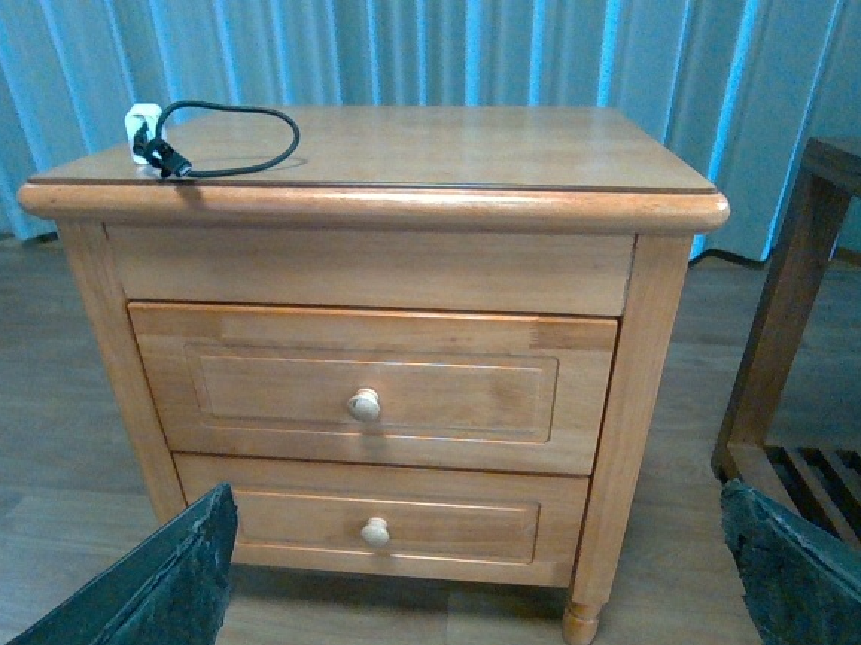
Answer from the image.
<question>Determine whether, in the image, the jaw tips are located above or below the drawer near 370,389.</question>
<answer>The jaw tips appear below the drawer near 370,389 in the image.</answer>
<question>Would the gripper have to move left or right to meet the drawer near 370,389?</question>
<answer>Looks like left.</answer>
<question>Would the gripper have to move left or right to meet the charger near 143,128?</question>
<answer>Looks like left.</answer>
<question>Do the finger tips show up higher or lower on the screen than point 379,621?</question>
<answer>In the picture, the finger tips appear higher than point 379,621.</answer>
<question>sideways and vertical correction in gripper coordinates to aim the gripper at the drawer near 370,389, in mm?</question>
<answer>Move 50 millimeters to the left and 187 millimeters down.</answer>
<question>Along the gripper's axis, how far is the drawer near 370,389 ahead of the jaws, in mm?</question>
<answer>328 millimeters along the approach axis.</answer>
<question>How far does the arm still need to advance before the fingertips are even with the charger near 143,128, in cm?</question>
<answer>The charger near 143,128: 35.4 centimeters.</answer>
